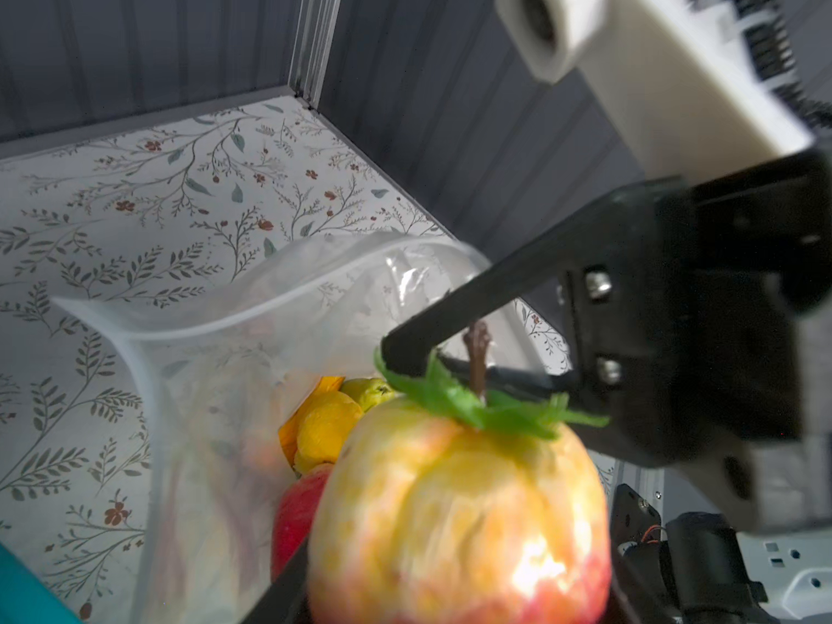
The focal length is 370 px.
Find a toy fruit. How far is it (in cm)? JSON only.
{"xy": [460, 535], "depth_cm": 5.8}
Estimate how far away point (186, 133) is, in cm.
45.5
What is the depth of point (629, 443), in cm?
9.7
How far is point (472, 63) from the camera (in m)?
0.512
